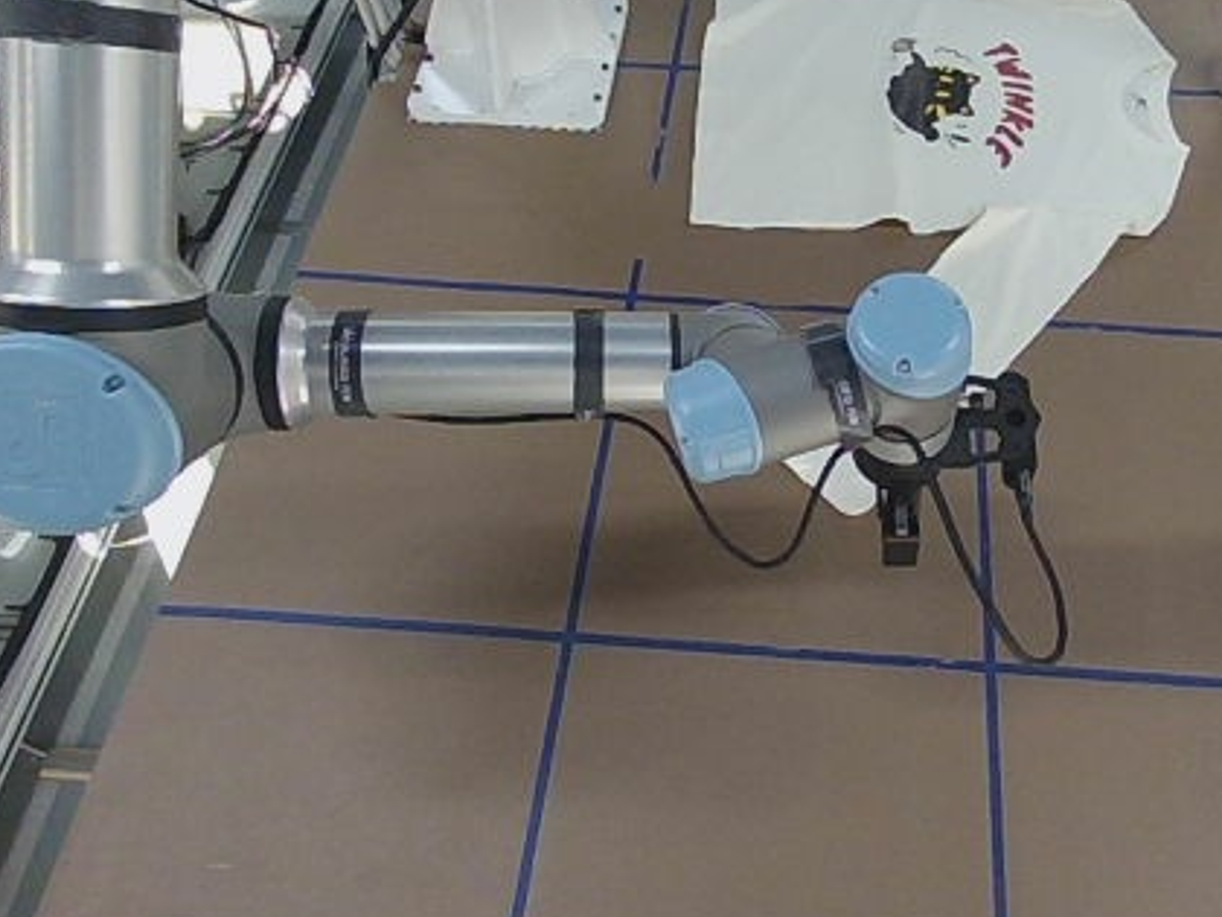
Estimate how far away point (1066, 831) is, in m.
0.925
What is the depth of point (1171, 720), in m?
0.977
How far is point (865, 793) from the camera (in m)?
0.942
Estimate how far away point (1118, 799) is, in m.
0.937
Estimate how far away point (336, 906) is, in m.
0.890
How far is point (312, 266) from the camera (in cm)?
126.1
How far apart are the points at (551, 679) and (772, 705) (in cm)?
20.7
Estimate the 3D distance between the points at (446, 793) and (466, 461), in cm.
32.8
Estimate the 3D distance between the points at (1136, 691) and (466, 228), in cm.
90.2
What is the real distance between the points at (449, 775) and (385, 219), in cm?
67.2
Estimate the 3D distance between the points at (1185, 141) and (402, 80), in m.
1.041
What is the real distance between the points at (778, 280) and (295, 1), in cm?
199.7
